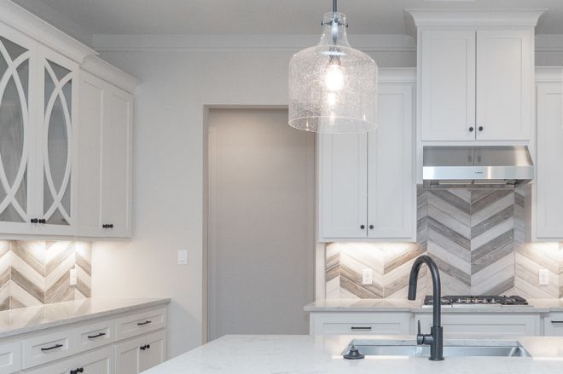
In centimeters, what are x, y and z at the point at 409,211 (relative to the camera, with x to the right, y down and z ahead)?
(90, 17, 454)

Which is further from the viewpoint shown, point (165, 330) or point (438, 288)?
point (165, 330)

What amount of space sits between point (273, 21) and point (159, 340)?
2399 mm

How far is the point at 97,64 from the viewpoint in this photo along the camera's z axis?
187 inches

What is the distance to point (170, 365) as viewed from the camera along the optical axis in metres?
2.29

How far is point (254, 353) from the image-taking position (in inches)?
97.0

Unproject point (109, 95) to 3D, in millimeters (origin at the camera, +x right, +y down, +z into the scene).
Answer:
(-1133, -613, 4932)

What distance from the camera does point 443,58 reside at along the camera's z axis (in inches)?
171

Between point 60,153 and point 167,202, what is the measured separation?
1.02 metres

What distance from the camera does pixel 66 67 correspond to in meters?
4.43

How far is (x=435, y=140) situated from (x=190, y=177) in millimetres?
1889

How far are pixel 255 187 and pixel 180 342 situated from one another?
150 cm

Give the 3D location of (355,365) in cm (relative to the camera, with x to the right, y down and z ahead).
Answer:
(25, 60, 220)

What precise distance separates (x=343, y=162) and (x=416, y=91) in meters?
0.70

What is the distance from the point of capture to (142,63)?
5.34 metres

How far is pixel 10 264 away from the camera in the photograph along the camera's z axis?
169 inches

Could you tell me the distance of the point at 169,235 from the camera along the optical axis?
17.0 feet

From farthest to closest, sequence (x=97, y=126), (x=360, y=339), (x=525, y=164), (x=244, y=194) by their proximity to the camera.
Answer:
(x=244, y=194)
(x=97, y=126)
(x=525, y=164)
(x=360, y=339)

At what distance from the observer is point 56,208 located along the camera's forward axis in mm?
4277

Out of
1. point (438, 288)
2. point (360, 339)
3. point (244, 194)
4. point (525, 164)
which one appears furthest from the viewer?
point (244, 194)

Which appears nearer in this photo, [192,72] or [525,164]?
[525,164]

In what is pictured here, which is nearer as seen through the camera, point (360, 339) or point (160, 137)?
point (360, 339)

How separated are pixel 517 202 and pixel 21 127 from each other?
3219 millimetres
